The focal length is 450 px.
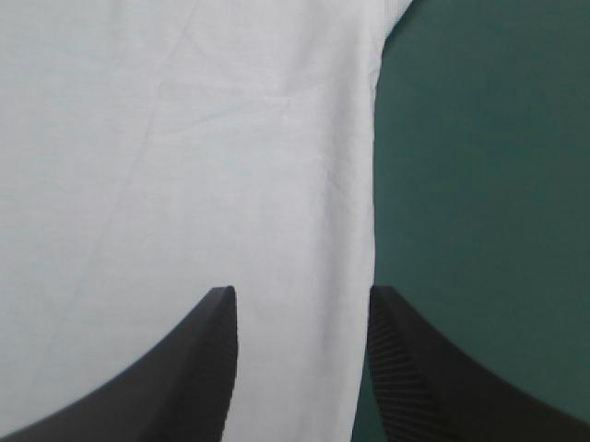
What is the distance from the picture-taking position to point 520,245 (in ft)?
0.833

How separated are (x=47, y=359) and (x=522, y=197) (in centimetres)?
27.6

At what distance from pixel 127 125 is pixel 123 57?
5.1 centimetres

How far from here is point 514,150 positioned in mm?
277

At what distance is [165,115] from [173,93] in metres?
0.017

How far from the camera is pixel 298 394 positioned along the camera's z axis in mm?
230

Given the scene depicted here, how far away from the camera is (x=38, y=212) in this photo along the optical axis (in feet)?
0.896

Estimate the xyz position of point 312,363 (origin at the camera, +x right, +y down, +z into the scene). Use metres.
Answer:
(0.010, 0.084, 0.235)

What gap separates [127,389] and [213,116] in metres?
0.235

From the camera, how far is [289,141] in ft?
0.938

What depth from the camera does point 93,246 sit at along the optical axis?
10.37 inches

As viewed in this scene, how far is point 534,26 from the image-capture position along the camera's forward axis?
1.028 ft

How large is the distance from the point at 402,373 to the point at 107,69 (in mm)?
287

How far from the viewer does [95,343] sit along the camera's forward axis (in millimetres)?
243

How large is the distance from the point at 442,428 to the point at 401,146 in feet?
0.754

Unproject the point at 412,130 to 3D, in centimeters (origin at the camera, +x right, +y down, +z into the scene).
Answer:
(7.4, -4.4, 28.6)

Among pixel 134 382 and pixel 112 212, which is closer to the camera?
pixel 134 382

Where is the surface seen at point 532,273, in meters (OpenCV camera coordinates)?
(0.129, 0.040, 0.248)

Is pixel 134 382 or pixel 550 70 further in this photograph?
pixel 550 70

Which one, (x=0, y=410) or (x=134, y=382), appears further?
(x=0, y=410)

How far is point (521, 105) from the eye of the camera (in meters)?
0.289
